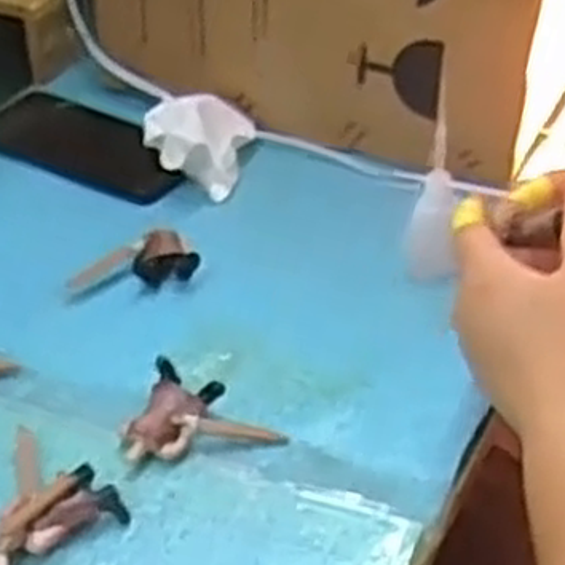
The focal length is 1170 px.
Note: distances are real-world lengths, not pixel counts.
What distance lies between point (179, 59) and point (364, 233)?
19.8cm

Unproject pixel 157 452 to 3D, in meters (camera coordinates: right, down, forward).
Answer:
(-0.062, 0.084, 0.573)

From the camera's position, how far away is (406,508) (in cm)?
55.1

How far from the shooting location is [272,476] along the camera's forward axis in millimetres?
568

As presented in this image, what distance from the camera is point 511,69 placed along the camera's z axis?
0.722 m

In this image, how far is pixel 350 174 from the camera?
2.601 feet

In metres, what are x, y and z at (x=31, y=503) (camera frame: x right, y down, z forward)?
(-0.114, 0.101, 0.531)

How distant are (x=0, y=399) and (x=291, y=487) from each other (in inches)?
6.47

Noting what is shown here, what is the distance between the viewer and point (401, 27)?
2.426 ft

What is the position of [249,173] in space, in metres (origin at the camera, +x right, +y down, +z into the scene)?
(-0.022, -0.073, 0.794)

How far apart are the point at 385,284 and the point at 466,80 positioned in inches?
5.63

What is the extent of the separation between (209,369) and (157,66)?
0.969ft

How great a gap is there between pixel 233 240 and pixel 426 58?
0.166 meters

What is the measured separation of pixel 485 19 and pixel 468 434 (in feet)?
0.873

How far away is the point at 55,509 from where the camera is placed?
1.720ft

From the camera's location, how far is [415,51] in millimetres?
744

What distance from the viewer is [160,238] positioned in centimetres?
70.7

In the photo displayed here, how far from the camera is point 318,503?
55.4cm
